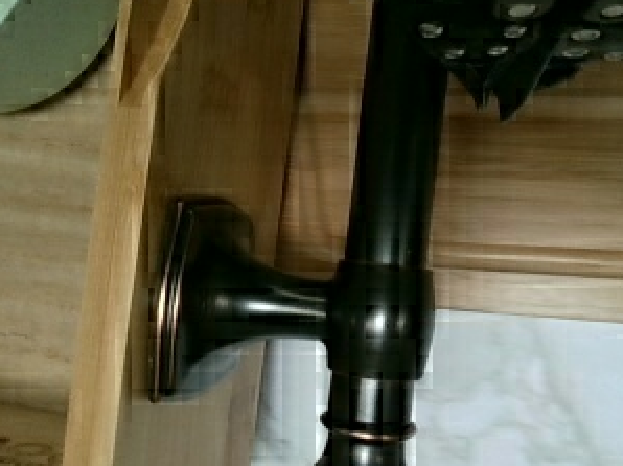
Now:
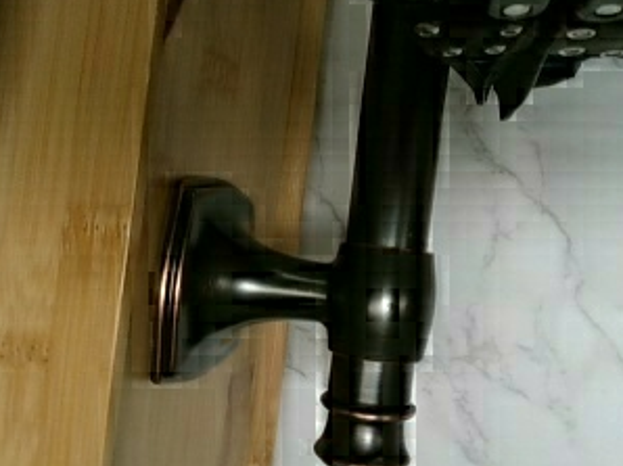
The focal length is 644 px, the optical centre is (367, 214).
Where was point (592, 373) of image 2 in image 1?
hidden
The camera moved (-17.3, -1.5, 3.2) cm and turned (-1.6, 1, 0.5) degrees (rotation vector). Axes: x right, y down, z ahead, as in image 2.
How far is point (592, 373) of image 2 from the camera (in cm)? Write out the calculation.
In image 1: hidden, so can't triangulate
Estimated depth ≈ 23.5 cm
